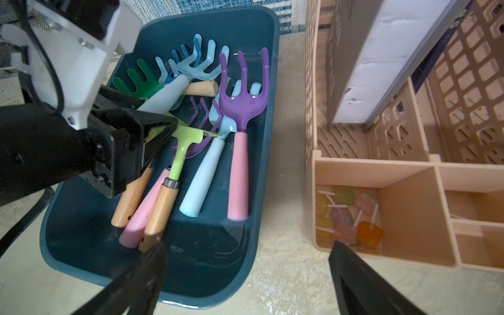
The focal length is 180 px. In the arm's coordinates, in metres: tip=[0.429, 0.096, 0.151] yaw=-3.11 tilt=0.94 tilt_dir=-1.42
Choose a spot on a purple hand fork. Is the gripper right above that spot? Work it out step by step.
Purple hand fork: pixel (244, 106)
Going straight down, the gripper lands at: (268, 255)
Gap right in the image ≈ -0.023 m
Gap up in the image ≈ 0.174 m
Image right, in the arm's axes = (cos(yaw), sin(yaw)) = (cos(-3.11), sin(-3.11)) = (-1.000, -0.032)
Image up, in the arm's axes = (-sin(yaw), cos(yaw)) = (0.032, -1.000)
Move = gap right × image right + gap up × image up = -0.023 × (-1.000, -0.032) + 0.174 × (0.032, -1.000) = (0.029, -0.173) m
Target = tip + move = (0.429, 0.096) + (0.029, -0.173) = (0.458, -0.077) m
Length of the move = √(0.029² + (-0.173)²) = 0.175 m
Lined up (within 0.02 m)? 0.175 ≥ 0.02, so no
